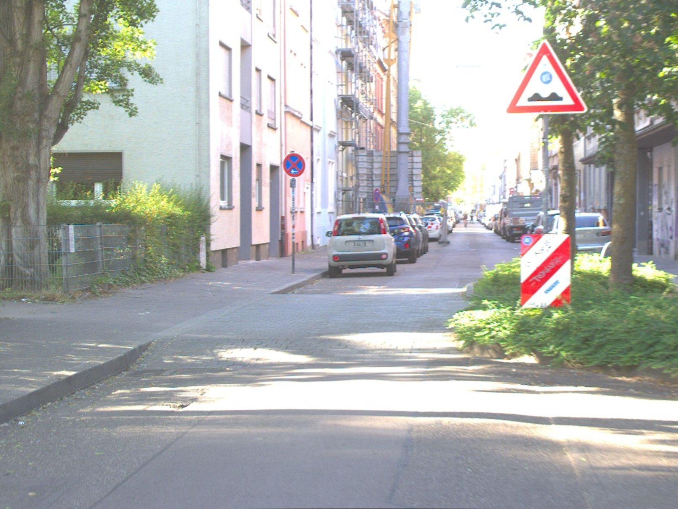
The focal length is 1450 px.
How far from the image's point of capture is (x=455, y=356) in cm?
1530

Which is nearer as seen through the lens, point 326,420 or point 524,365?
point 326,420

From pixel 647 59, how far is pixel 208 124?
21089 mm

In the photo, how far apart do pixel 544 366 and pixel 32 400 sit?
5.32 meters

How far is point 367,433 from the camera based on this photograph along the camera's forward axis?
33.8 ft

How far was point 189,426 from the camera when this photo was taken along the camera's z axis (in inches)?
431

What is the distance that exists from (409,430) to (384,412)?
0.99 meters

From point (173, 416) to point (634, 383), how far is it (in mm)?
4371

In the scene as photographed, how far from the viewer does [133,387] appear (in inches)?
551

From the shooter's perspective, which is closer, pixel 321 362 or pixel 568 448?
pixel 568 448

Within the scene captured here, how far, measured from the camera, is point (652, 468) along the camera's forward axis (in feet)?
29.2

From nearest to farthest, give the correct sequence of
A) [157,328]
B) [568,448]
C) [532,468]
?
[532,468], [568,448], [157,328]

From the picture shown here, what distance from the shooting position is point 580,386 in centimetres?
1300

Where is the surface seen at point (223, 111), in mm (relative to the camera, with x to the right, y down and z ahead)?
(-2710, -3337, 34182)

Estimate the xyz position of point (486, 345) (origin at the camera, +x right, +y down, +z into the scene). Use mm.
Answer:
(1510, 924, 14875)

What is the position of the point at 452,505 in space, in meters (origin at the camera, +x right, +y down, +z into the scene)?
(0.60, 1.32, 7.72)

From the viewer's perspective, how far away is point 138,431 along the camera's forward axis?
428 inches

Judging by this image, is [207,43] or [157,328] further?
[207,43]

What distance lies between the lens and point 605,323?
14.3 meters

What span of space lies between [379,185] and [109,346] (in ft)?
175

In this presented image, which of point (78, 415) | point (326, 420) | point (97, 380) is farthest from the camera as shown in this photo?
point (97, 380)

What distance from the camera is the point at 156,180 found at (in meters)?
34.4

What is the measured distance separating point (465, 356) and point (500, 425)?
473cm
